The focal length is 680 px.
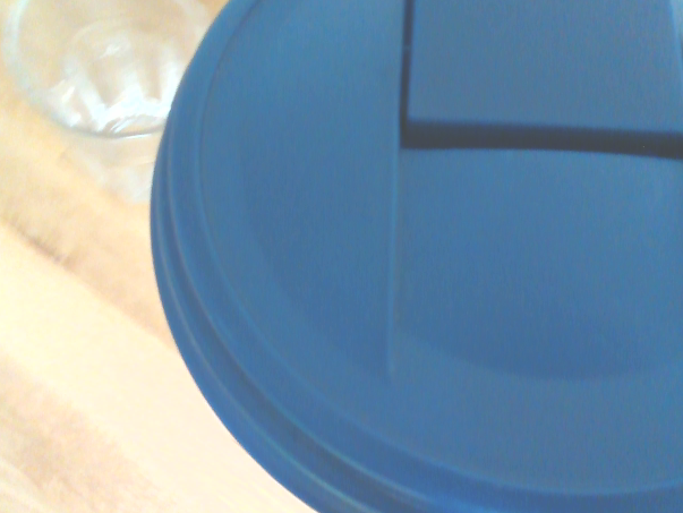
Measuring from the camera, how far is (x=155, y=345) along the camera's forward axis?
1.324 ft

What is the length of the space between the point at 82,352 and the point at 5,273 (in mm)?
62

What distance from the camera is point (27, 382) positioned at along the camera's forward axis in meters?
0.387

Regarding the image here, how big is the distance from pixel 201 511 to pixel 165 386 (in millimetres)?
73

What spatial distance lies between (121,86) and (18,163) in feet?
0.244

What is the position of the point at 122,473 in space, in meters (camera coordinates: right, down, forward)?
(-0.123, 0.123, 0.391)

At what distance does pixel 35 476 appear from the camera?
1.253 feet

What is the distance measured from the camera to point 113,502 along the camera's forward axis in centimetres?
38.8

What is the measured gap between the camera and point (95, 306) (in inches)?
15.73

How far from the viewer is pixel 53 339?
0.393m

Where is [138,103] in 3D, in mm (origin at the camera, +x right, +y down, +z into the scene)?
(-123, -93, 419)

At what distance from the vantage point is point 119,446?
39.2 centimetres

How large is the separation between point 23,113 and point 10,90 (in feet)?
0.052

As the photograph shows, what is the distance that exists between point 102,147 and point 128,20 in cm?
9.2

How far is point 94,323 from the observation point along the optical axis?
1.307 feet

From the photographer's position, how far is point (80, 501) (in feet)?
1.262

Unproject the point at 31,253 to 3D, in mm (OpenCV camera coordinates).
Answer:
(-177, -2, 396)
